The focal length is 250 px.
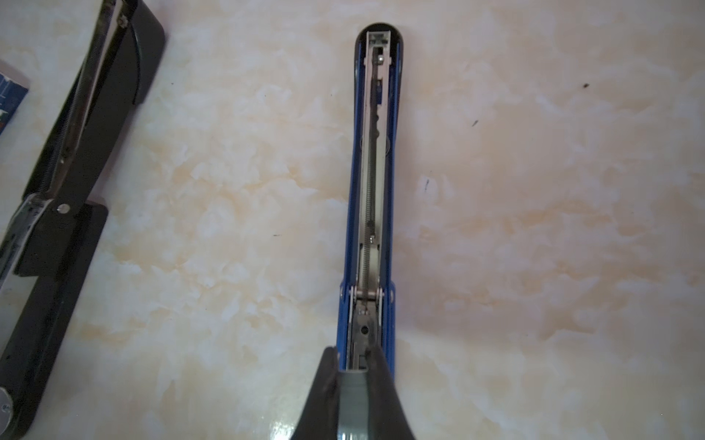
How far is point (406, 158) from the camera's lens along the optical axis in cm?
15.7

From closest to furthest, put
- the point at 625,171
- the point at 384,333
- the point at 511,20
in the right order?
the point at 384,333 < the point at 625,171 < the point at 511,20

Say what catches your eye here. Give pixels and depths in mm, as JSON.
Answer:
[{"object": "black stapler", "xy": [69, 153], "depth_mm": 155}]

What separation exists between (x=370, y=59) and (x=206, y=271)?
158 mm

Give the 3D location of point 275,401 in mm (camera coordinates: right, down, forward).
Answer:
(-45, 100, 146)

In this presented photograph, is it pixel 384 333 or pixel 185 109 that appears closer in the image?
pixel 384 333

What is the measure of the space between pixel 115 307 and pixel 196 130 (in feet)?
0.411

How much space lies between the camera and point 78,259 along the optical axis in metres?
0.166

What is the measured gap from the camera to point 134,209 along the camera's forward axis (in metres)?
0.174

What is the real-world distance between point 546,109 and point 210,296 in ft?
0.778

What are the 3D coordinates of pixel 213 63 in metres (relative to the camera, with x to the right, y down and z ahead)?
(-0.102, -0.109, 0.183)

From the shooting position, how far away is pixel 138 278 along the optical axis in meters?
0.166

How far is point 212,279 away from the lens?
0.526 feet

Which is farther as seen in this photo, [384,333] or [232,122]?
[232,122]

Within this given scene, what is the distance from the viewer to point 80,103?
0.517ft

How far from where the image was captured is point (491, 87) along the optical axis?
0.157 metres

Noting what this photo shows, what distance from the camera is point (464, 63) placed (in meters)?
0.161

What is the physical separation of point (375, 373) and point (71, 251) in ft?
0.706
